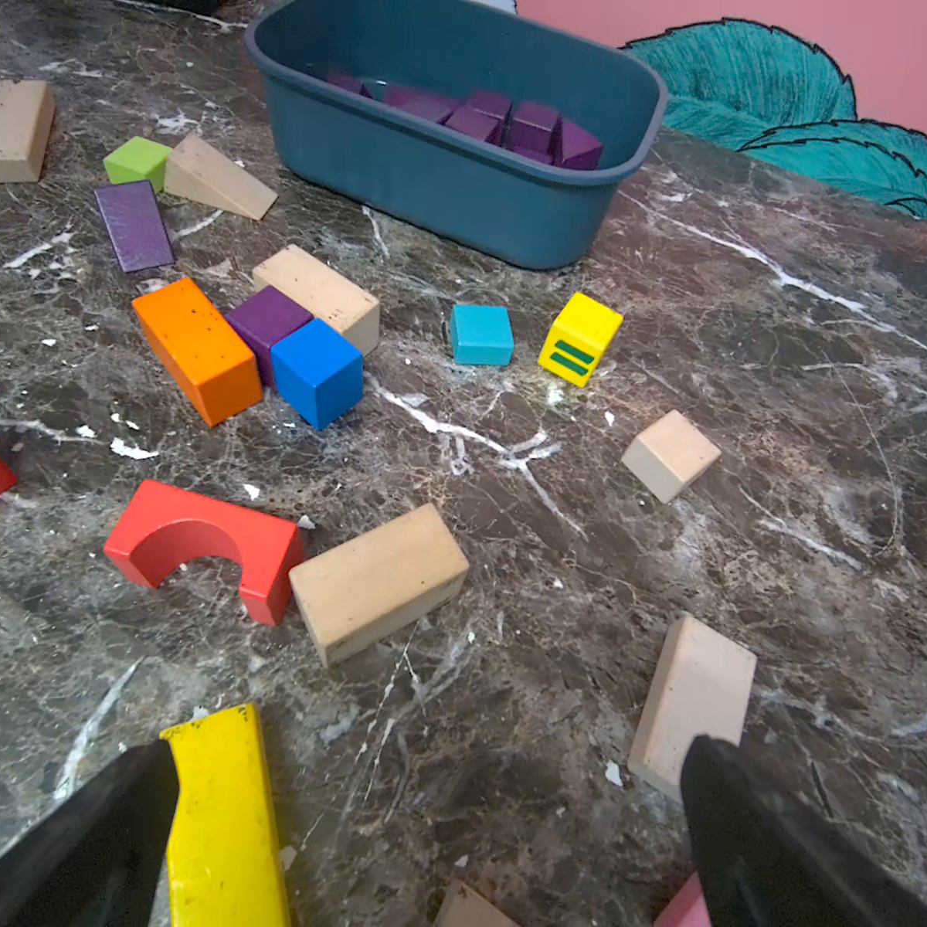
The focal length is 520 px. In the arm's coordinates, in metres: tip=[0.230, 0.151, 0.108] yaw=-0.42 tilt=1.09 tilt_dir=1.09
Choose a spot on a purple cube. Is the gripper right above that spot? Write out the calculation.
Purple cube: pixel (267, 321)
Spot straight below the gripper: (388, 819)
Error right in the image: about -0.068 m
Error up in the image: about 0.181 m
Image right, in the arm's axes = (cos(yaw), sin(yaw)) = (cos(-0.42), sin(-0.42)) = (0.913, -0.408)
Image up, in the arm's axes = (-sin(yaw), cos(yaw)) = (0.408, 0.913)
Move = error right * image right + error up * image up = -0.068 * (0.913, -0.408) + 0.181 * (0.408, 0.913) = (0.012, 0.193) m
Goal = tip + move = (0.230, 0.151) + (0.012, 0.193) = (0.242, 0.344) m
Distance to move = sqrt(0.012^2 + 0.193^2) = 0.193 m
Lined up (within 0.02 m)? 0.193 >= 0.02, so no
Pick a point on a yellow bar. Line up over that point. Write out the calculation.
Yellow bar: pixel (223, 820)
Spot straight below the gripper: (388, 819)
Error right in the image: about -0.051 m
Error up in the image: about -0.002 m
Image right, in the arm's axes = (cos(yaw), sin(yaw)) = (cos(-0.42), sin(-0.42)) = (0.913, -0.408)
Image up, in the arm's axes = (-sin(yaw), cos(yaw)) = (0.408, 0.913)
Move = error right * image right + error up * image up = -0.051 * (0.913, -0.408) + (-0.002) * (0.408, 0.913) = (-0.047, 0.019) m
Goal = tip + move = (0.230, 0.151) + (-0.047, 0.019) = (0.183, 0.170) m
Distance to move = sqrt((-0.047)^2 + 0.019^2) = 0.051 m
Lined up already (within 0.02 m)? 0.051 >= 0.02, so no
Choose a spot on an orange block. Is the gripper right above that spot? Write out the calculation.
Orange block: pixel (196, 348)
Spot straight below the gripper: (388, 819)
Error right in the image: about -0.095 m
Error up in the image: about 0.161 m
Image right, in the arm's axes = (cos(yaw), sin(yaw)) = (cos(-0.42), sin(-0.42)) = (0.913, -0.408)
Image up, in the arm's axes = (-sin(yaw), cos(yaw)) = (0.408, 0.913)
Move = error right * image right + error up * image up = -0.095 * (0.913, -0.408) + 0.161 * (0.408, 0.913) = (-0.021, 0.186) m
Goal = tip + move = (0.230, 0.151) + (-0.021, 0.186) = (0.209, 0.337) m
Distance to move = sqrt((-0.021)^2 + 0.186^2) = 0.187 m
Lined up (within 0.02 m)? 0.187 >= 0.02, so no
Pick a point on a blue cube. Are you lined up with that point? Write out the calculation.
Blue cube: pixel (317, 373)
Spot straight below the gripper: (388, 819)
Error right in the image: about -0.041 m
Error up in the image: about 0.154 m
Image right, in the arm's axes = (cos(yaw), sin(yaw)) = (cos(-0.42), sin(-0.42)) = (0.913, -0.408)
Image up, in the arm's axes = (-sin(yaw), cos(yaw)) = (0.408, 0.913)
Move = error right * image right + error up * image up = -0.041 * (0.913, -0.408) + 0.154 * (0.408, 0.913) = (0.025, 0.157) m
Goal = tip + move = (0.230, 0.151) + (0.025, 0.157) = (0.255, 0.308) m
Distance to move = sqrt(0.025^2 + 0.157^2) = 0.159 m
Lined up (within 0.02 m)? 0.159 >= 0.02, so no
